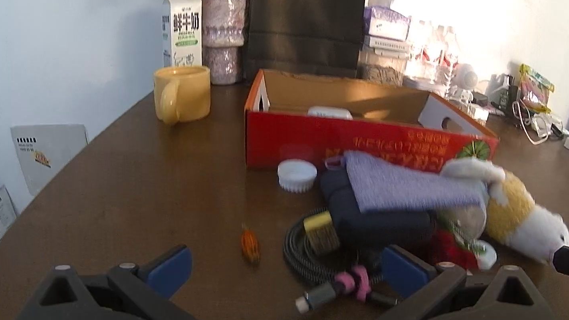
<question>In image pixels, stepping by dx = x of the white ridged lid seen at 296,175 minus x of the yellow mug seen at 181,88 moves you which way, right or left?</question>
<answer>right</answer>
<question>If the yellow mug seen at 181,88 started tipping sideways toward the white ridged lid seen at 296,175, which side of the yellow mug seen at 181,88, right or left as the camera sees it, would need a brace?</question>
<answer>right</answer>
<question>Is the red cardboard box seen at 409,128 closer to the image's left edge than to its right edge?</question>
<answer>no</answer>
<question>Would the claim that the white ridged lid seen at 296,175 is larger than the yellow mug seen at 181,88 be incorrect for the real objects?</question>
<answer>yes</answer>
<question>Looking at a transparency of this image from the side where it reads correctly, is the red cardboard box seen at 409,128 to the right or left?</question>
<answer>right</answer>
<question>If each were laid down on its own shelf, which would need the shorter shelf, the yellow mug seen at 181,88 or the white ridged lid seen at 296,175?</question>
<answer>the white ridged lid</answer>
